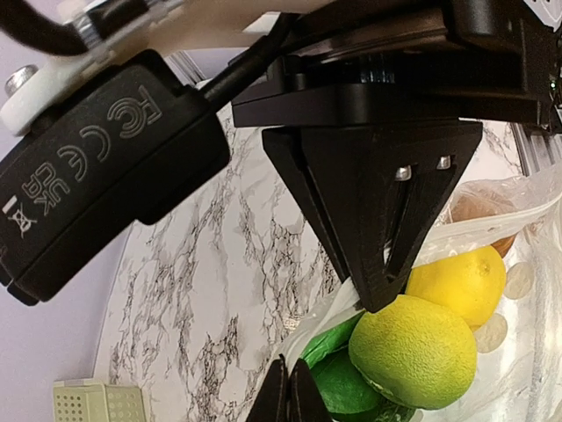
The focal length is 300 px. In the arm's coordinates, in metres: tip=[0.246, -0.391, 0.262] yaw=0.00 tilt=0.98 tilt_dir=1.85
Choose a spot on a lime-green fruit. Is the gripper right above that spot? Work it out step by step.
Lime-green fruit: at (413, 349)
Going straight down, the gripper lands at: (289, 371)
Error right in the image: about 0.042 m
Error up in the image: about 0.004 m
Image right, in the arm's axes = (cos(yaw), sin(yaw)) = (cos(0.00), sin(0.00)) = (1.000, 0.000)
Image up, in the arm's axes = (-sin(yaw), cos(yaw)) = (0.000, 1.000)
Move = error right * image right + error up * image up = 0.042 * (1.000, 0.000) + 0.004 * (0.000, 1.000) = (0.042, 0.004) m
Goal = tip + move = (0.246, -0.391) + (0.042, 0.004) = (0.288, -0.387) m
Distance to move = sqrt(0.042^2 + 0.004^2) = 0.042 m
Lined up (within 0.02 m)? 0.042 >= 0.02, so no
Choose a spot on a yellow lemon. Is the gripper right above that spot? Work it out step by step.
Yellow lemon: at (465, 283)
Going straight down, the gripper lands at: (289, 371)
Error right in the image: about 0.078 m
Error up in the image: about 0.037 m
Image right, in the arm's axes = (cos(yaw), sin(yaw)) = (cos(0.00), sin(0.00)) = (1.000, 0.000)
Image up, in the arm's axes = (-sin(yaw), cos(yaw)) = (0.000, 1.000)
Move = error right * image right + error up * image up = 0.078 * (1.000, 0.000) + 0.037 * (0.000, 1.000) = (0.078, 0.037) m
Goal = tip + move = (0.246, -0.391) + (0.078, 0.037) = (0.324, -0.354) m
Distance to move = sqrt(0.078^2 + 0.037^2) = 0.086 m
Lined up (within 0.02 m)? 0.086 >= 0.02, so no
